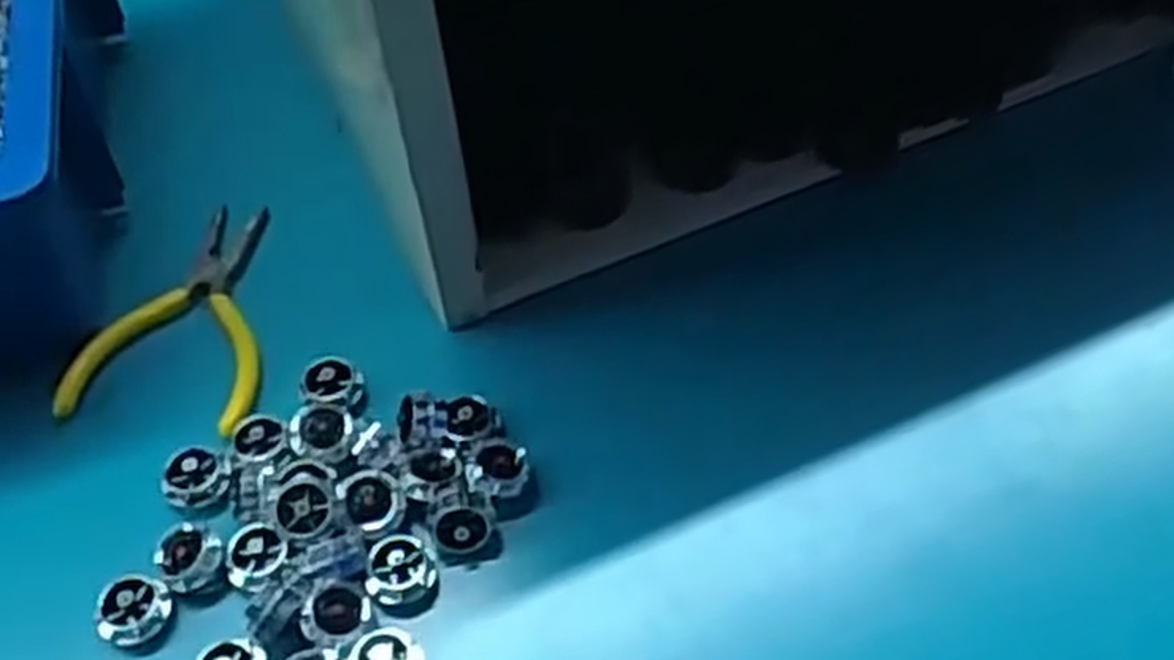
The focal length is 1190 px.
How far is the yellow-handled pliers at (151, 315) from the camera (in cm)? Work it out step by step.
Edges: (223, 205), (223, 437)
Real size parallel to the image plane ≈ 10.0 cm
Size in pixels = 437 - 205 = 232 px
Distance from the camera = focal length · real size / size in pixels = 1190 · 10.0 / 232 = 51.3 cm
